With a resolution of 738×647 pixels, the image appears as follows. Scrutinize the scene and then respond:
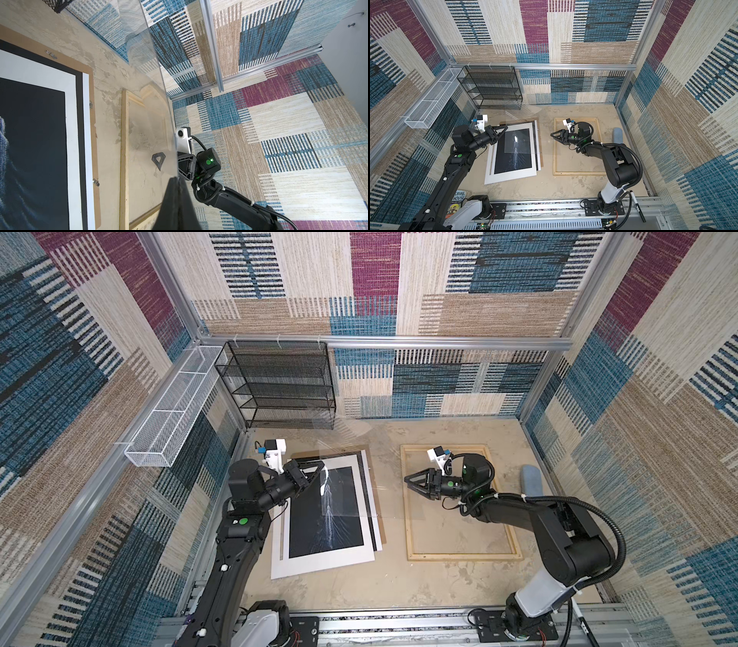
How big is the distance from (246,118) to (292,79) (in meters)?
0.330

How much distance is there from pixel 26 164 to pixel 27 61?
0.190 m

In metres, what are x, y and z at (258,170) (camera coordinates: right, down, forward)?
(0.457, 0.313, 0.721)

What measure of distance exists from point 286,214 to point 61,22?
1149 mm

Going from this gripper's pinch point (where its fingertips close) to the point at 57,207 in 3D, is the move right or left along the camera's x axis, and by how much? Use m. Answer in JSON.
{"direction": "left", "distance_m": 0.229}

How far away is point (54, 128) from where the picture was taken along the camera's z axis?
0.903 ft

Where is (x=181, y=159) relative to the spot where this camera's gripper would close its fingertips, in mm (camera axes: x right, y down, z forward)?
(13, 75, 265)

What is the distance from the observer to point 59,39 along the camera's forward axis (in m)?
0.335

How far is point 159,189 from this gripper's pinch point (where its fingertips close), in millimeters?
553

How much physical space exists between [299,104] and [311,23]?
368 mm

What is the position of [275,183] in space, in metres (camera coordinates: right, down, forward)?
(0.522, 0.360, 0.679)

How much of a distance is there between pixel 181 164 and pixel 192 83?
63.9 cm

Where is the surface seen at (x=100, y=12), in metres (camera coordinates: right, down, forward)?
(-0.252, -0.303, 0.423)

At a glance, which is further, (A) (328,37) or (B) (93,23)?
(A) (328,37)

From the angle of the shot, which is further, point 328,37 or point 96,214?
point 328,37

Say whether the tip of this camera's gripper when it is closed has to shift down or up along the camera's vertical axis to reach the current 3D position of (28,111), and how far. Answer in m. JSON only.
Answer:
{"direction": "up", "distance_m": 0.050}

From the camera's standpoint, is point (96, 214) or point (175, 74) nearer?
point (96, 214)

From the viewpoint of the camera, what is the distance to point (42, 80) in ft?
0.909

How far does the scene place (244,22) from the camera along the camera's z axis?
0.528 meters

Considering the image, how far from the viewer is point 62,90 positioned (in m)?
0.308

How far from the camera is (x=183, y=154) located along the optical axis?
14.43 inches

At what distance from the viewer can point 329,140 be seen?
634mm

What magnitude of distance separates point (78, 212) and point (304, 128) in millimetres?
985

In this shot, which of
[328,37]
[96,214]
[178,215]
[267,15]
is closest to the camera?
[178,215]

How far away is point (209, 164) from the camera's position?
1.407ft

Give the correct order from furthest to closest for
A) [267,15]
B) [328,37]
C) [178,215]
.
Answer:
[328,37], [267,15], [178,215]

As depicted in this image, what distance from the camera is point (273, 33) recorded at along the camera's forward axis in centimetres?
59.7
